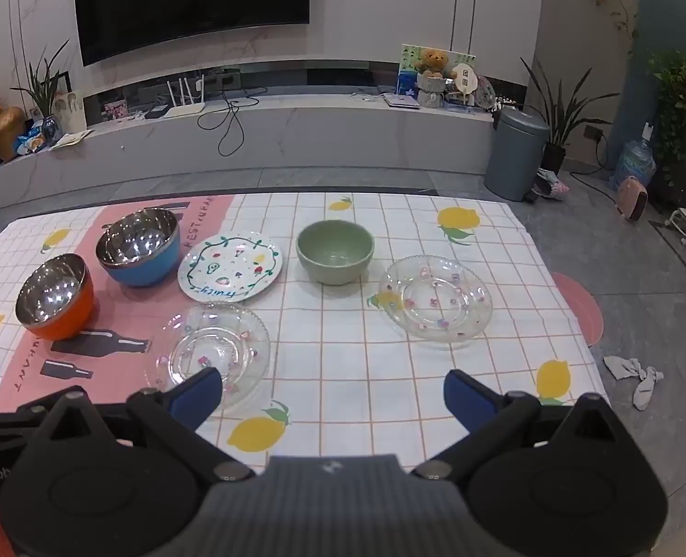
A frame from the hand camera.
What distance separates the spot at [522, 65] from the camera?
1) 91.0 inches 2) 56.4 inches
2) 56.4 inches
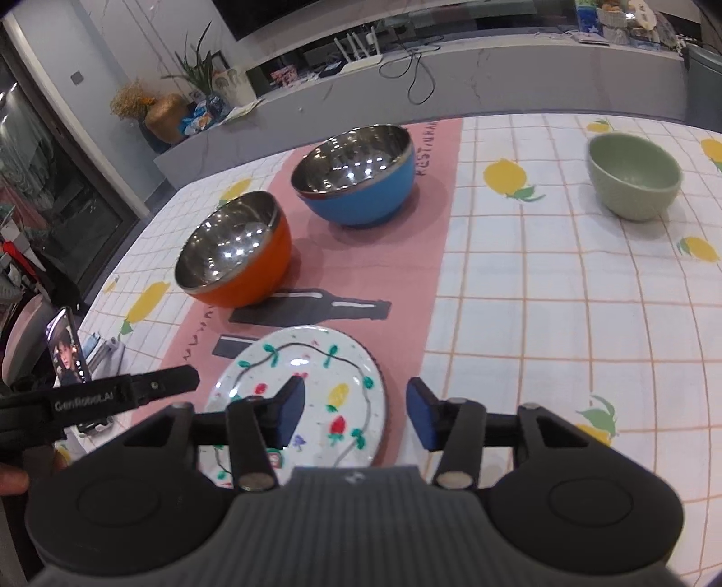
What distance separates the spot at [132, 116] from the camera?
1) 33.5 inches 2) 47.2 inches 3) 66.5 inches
3) 66.5 inches
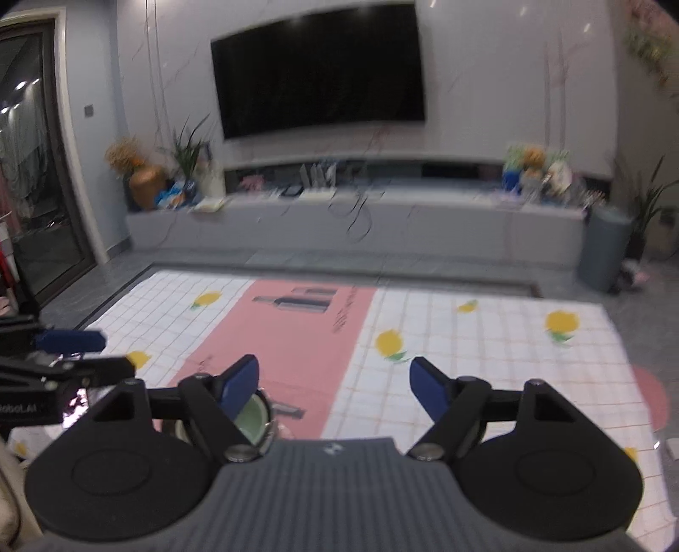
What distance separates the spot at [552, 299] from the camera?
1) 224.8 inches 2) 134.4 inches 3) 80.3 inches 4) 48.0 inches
4) 48.0 inches
